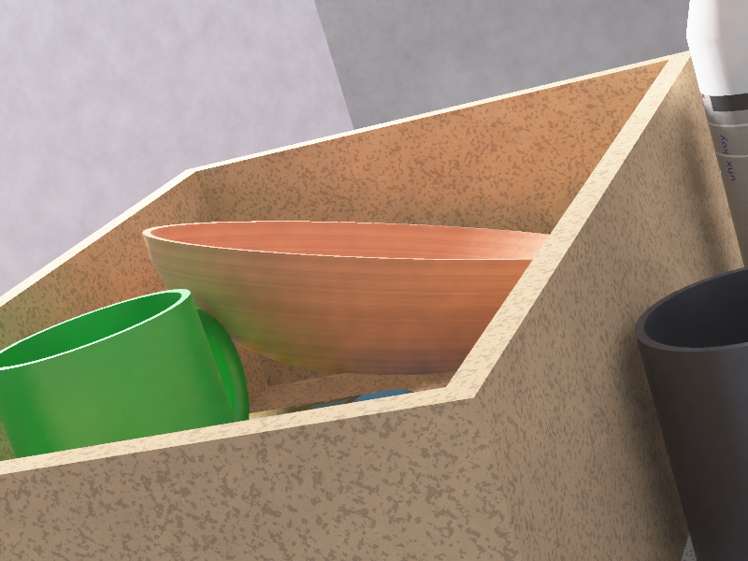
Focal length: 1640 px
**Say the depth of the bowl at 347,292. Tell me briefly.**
Roughly 578 millimeters.

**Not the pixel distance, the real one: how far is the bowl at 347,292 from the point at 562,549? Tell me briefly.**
Around 175 millimeters.

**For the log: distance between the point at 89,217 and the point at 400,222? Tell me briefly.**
They're about 2993 millimeters apart.

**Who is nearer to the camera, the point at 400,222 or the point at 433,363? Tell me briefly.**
The point at 433,363 is closest.

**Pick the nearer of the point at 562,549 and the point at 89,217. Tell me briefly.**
The point at 562,549 is in front.

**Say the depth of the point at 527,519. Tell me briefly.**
406 millimeters.

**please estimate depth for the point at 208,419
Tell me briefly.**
I'd estimate 547 millimeters.

